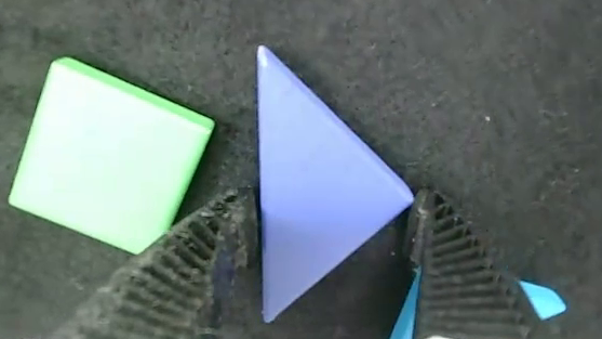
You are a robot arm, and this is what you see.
(1) Could you tell me the width of the green square? Tell me briefly.
Solution: 3.5 cm, roughly.
